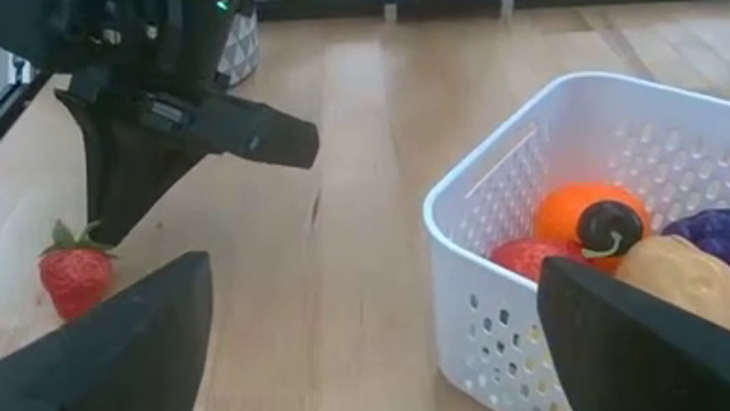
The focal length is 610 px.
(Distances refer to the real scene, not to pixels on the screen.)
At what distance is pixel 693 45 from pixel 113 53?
0.468 m

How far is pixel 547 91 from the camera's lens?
0.286 meters

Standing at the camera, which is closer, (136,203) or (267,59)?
(136,203)

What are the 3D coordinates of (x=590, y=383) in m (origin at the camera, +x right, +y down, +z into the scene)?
(0.034, 0.027, 0.094)

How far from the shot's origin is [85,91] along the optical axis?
26.6cm

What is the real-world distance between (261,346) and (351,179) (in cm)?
13.4

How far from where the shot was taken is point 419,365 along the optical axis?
27.0 centimetres

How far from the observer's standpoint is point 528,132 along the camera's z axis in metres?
0.277

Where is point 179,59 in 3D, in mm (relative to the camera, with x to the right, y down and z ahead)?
(-82, -64, 259)

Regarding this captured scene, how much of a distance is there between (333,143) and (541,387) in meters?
0.235

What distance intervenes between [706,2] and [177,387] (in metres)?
0.649

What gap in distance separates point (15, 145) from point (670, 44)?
0.524 meters

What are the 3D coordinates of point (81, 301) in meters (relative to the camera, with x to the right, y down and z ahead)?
(-0.141, 0.047, 0.292)

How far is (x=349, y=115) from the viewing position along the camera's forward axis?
0.440 metres

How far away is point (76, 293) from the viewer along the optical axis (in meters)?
0.289

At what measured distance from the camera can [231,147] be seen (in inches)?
9.95

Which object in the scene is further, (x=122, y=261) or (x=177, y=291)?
(x=122, y=261)

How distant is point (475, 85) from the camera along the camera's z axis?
470 mm

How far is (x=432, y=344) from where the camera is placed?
0.917ft

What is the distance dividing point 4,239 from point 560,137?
1.028 feet

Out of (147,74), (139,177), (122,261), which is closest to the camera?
(147,74)

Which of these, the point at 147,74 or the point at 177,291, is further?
the point at 147,74

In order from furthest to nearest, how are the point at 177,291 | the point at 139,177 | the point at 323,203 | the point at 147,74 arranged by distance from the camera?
the point at 323,203, the point at 139,177, the point at 147,74, the point at 177,291
